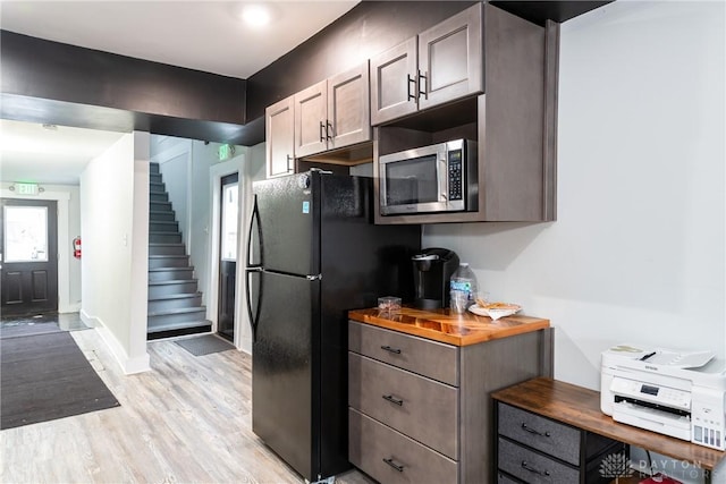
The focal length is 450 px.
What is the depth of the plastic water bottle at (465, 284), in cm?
243.6
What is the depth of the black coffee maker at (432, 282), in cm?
239.3
